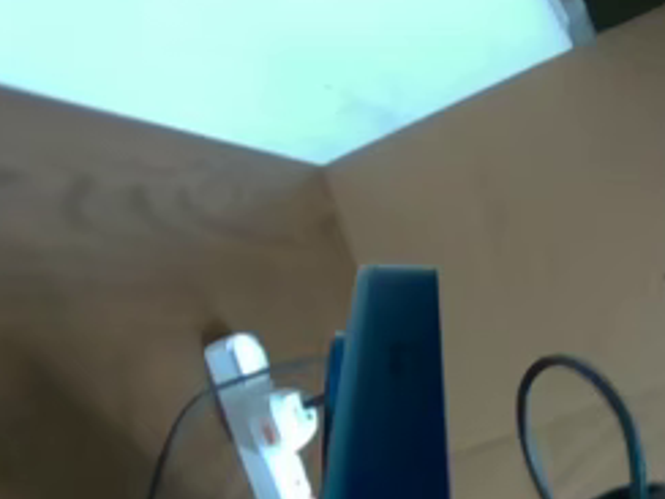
Query: Is the spot at 380,295 less than 88 millimeters from the camera?
Result: no
Query: What's farther from the viewpoint: the spot at 124,184 or the spot at 641,110?
Result: the spot at 641,110
Query: Along the viewing direction, how far away is the spot at 238,478? [millimetres] No need to be exact.
Result: 723 millimeters
Query: How much farther into the scene does the spot at 14,314 lie than the spot at 396,470? [millimetres] No need to be exact.
Result: 478 millimeters
Query: What is the distance between the camera and the spot at 178,260? [millimetres] No need to be exact.
Result: 772 millimeters
Query: Distance of the spot at 641,110 relative to the spot at 380,295? [millimetres] No need to be exact.
Result: 962 millimeters
